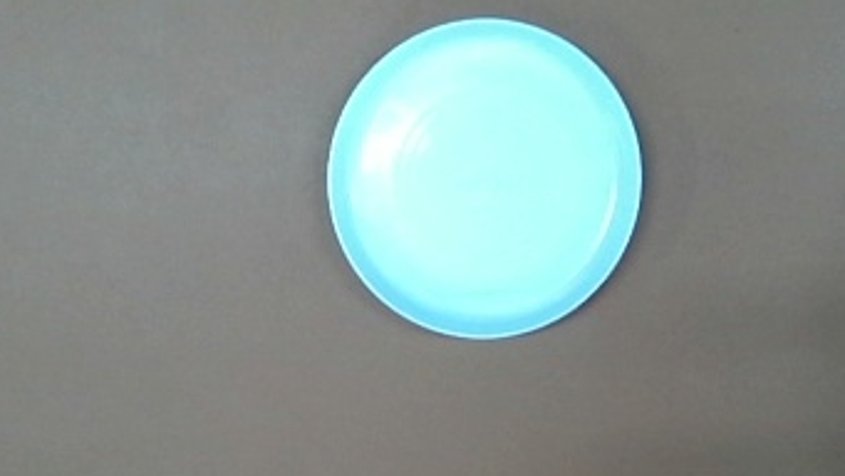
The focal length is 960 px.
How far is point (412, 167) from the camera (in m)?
0.579
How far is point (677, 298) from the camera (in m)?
0.590
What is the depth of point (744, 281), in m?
0.585
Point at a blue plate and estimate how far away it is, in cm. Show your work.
Pixel: (481, 179)
Edge pixels: (484, 21), (484, 338)
Apparent span = 338 - 21 = 317 px
Real span ≈ 18.6 cm
Distance = focal length · real span / apparent span = 960 · 18.6 / 317 = 56.3 cm
